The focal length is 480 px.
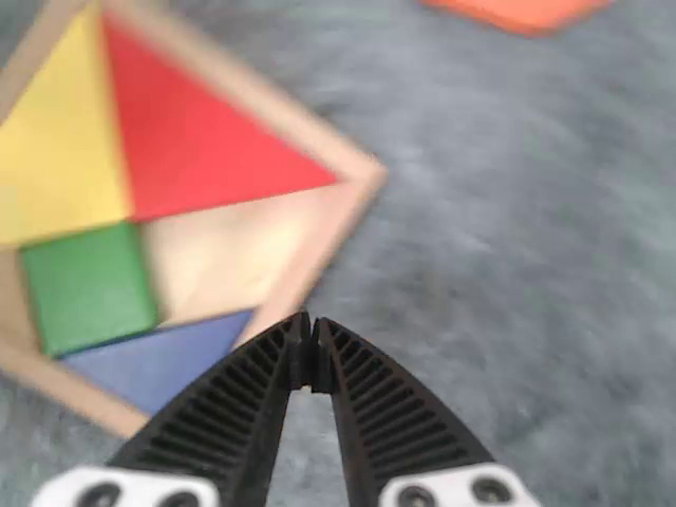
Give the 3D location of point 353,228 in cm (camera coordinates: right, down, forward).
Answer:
(0.7, -0.8, 17.5)

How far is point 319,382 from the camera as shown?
0.123 m

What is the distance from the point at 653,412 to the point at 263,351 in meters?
0.161

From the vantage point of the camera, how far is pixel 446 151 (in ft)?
0.580

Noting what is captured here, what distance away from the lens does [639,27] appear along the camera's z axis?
0.181 m

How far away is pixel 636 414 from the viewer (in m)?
0.184

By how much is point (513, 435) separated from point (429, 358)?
0.044 meters

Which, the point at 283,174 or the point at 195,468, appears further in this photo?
the point at 283,174

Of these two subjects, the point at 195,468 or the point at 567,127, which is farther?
the point at 567,127

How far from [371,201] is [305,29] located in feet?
0.215

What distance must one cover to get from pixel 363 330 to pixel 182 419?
94 mm

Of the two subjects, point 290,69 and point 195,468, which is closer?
point 195,468

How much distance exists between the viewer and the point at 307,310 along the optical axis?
175 millimetres

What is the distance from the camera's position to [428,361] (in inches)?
7.01

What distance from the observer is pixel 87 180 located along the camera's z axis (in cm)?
15.8

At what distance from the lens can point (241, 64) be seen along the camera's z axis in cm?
17.0

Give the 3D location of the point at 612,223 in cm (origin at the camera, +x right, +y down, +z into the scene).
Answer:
(10.5, -1.0, 18.2)

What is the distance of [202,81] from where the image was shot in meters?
0.161

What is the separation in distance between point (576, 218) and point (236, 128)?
12.9 cm

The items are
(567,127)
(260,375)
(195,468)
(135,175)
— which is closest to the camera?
(195,468)

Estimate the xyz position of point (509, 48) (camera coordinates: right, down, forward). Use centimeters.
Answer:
(6.5, -7.4, 17.7)

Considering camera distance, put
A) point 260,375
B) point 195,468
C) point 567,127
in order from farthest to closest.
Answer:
point 567,127 > point 260,375 > point 195,468

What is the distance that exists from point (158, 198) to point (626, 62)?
7.01 inches
